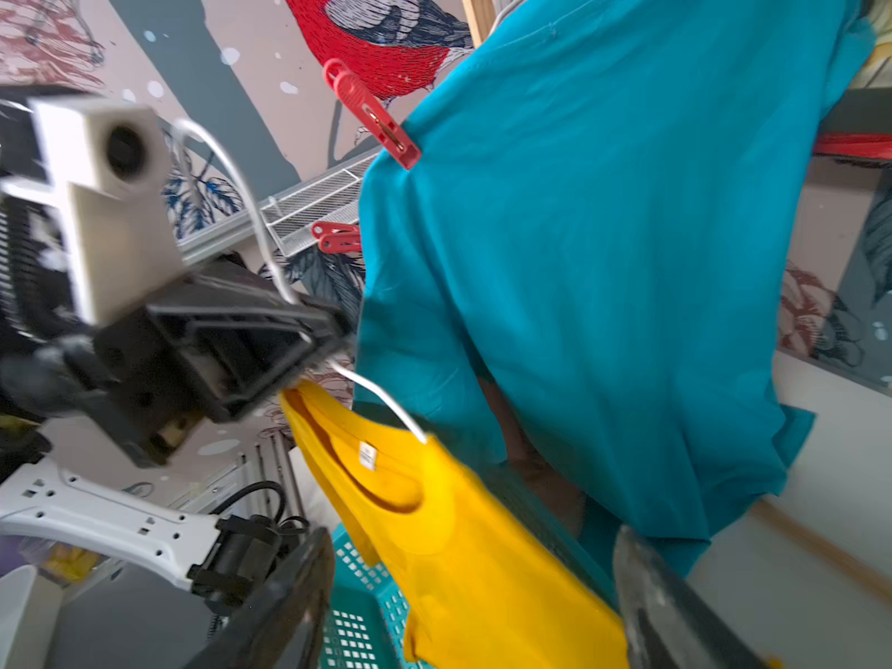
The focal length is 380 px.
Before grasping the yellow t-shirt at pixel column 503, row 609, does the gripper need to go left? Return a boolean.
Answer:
False
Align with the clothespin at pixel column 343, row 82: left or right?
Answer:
I'd say left.
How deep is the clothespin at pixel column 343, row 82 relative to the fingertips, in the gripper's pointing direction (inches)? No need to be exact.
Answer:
Roughly 5 in.
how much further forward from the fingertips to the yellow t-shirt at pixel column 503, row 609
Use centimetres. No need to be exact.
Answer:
Something like 3 cm.
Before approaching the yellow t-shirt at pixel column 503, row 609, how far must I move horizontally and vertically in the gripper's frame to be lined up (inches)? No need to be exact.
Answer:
Move 1 in to the right and 3 in down.
